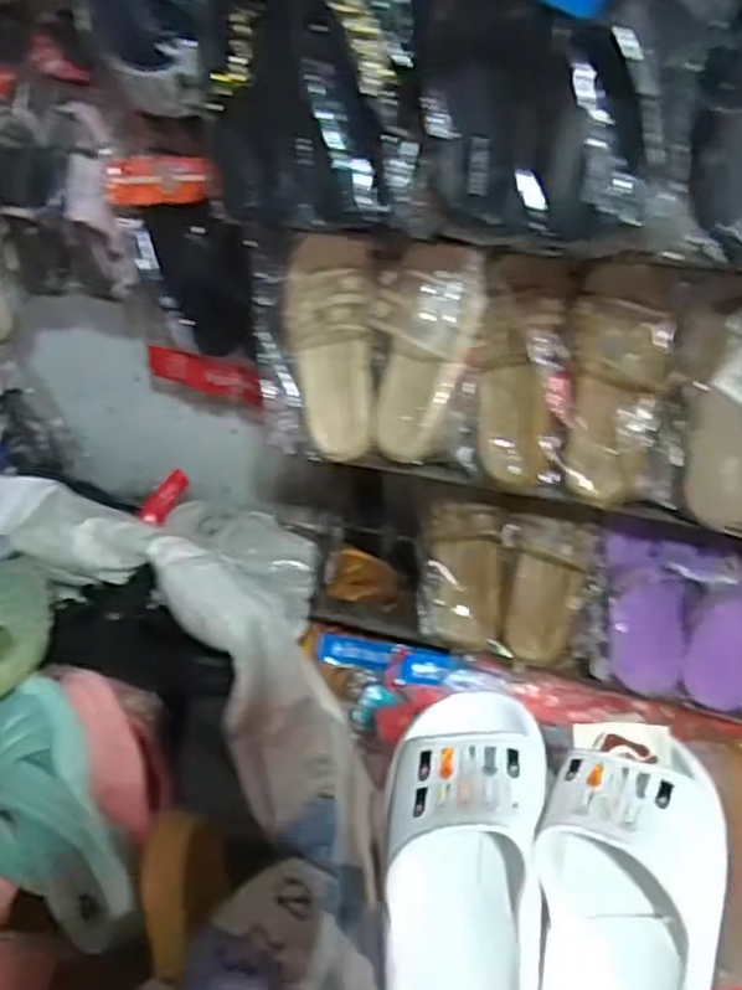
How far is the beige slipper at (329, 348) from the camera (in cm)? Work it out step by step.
Opposite edges: (329, 234), (327, 460)
True size parallel to the image plane ≈ 22.8 cm
Apparent size = √((329 − 327)² + (460 − 234)²) = 226 px
Focal length ≈ 800 px
Distance = focal length × true size / apparent size = 800 × 22.8 / 226 = 80.7 cm
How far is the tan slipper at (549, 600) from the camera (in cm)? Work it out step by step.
Opposite edges: (550, 518), (542, 666)
True size parallel to the image plane ≈ 16.7 cm
Apparent size = √((550 − 542)² + (666 − 518)²) = 148 px
Distance = focal length × true size / apparent size = 800 × 16.7 / 148 = 90.3 cm
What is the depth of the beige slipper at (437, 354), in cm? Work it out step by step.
Opposite edges: (460, 245), (389, 460)
True size parallel to the image plane ≈ 21.9 cm
Apparent size = √((460 − 389)² + (460 − 245)²) = 226 px
Distance = focal length × true size / apparent size = 800 × 21.9 / 226 = 77.5 cm
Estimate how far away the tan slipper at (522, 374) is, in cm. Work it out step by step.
Opposite edges: (523, 255), (520, 493)
True size parallel to the image plane ≈ 22.4 cm
Apparent size = √((523 − 520)² + (493 − 255)²) = 238 px
Distance = focal length × true size / apparent size = 800 × 22.4 / 238 = 75.3 cm
